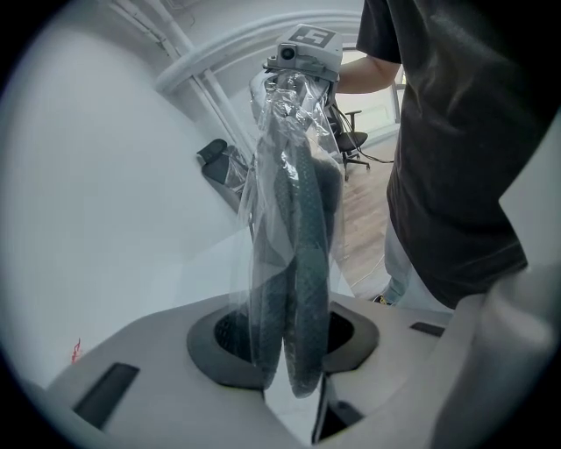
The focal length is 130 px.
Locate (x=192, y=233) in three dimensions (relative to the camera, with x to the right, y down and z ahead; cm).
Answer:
(-51.9, 5.4, 69.0)

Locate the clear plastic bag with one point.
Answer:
[264, 176]

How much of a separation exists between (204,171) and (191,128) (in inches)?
31.20

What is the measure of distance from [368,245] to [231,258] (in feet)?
3.32

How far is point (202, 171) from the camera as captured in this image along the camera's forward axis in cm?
108.5

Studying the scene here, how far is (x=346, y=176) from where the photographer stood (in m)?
1.60

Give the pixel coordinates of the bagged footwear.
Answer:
(302, 264)

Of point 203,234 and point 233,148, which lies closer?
point 203,234

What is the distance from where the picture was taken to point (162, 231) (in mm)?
497

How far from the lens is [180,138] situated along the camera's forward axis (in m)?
0.92

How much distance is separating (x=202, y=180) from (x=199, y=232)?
577 millimetres

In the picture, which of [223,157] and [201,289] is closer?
[201,289]

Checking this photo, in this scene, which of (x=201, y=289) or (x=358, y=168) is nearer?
(x=201, y=289)

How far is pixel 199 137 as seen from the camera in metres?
1.35

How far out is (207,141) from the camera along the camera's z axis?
1.54 meters

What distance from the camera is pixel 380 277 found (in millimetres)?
751

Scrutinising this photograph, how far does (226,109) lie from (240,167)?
2.623 feet

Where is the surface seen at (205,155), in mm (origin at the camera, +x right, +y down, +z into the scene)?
(-734, -672, 1099)

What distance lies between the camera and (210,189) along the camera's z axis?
113.9cm
